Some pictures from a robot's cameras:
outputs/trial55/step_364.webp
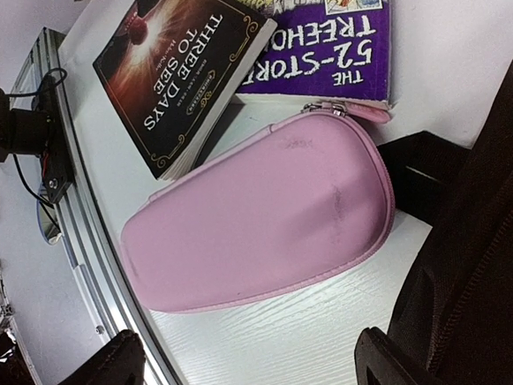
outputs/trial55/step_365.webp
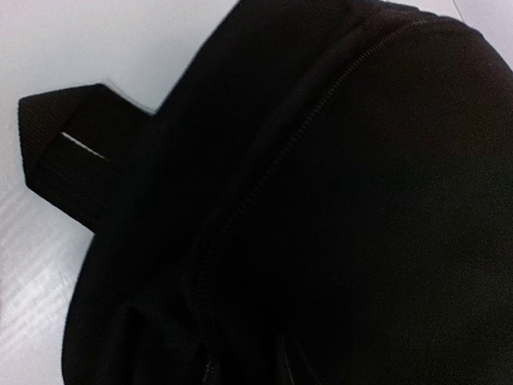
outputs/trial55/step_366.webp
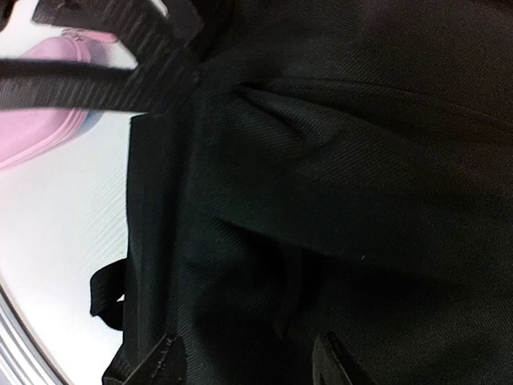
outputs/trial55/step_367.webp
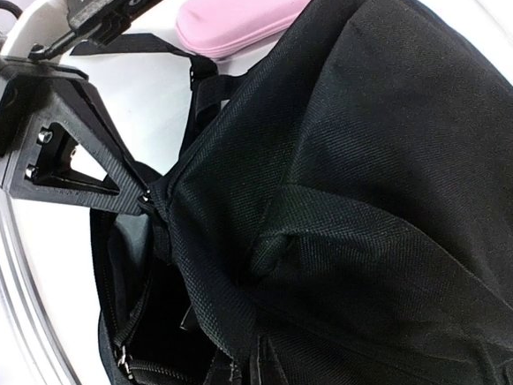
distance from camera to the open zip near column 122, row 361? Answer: 5.1 inches
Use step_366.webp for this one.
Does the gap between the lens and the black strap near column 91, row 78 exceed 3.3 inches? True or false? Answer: False
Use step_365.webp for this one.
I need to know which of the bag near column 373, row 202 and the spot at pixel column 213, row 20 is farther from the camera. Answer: The spot at pixel column 213, row 20
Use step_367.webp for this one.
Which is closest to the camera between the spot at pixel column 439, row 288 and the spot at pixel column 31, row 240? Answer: The spot at pixel column 439, row 288
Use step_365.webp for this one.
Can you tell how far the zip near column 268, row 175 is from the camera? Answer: 4.4 inches
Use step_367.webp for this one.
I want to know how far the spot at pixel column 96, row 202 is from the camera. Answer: 5.5 inches
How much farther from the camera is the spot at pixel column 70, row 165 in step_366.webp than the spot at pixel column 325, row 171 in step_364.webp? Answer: 3.0 inches
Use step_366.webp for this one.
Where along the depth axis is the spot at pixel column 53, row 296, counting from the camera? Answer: 9.4 inches
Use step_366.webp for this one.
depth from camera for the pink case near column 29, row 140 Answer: 7.5 inches
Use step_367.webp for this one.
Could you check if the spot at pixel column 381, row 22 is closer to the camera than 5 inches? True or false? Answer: False
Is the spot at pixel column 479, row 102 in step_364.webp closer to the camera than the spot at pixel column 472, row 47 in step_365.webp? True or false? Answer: False
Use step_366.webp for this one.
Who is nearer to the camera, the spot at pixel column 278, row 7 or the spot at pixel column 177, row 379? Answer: The spot at pixel column 177, row 379
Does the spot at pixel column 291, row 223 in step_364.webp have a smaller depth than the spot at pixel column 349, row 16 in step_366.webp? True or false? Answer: False
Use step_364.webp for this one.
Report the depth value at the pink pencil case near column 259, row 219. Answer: 7.0 inches
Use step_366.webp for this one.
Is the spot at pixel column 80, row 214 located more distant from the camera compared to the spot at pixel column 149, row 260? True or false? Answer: True
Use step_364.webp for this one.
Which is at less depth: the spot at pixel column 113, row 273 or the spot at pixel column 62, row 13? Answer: The spot at pixel column 113, row 273
